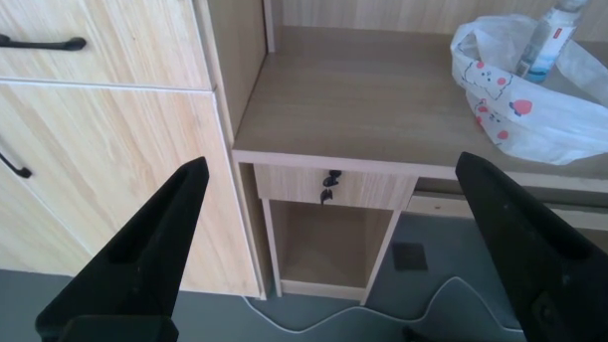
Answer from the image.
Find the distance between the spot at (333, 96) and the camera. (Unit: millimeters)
Approximately 596 mm.
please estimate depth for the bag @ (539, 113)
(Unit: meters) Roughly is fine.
0.47 m.
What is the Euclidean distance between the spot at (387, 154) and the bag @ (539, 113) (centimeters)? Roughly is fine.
Straight line: 22 cm.
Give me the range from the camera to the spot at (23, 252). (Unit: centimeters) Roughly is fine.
82 cm, roughly.
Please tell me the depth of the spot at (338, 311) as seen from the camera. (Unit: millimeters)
Its depth is about 949 mm.
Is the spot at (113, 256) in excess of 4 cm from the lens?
Yes
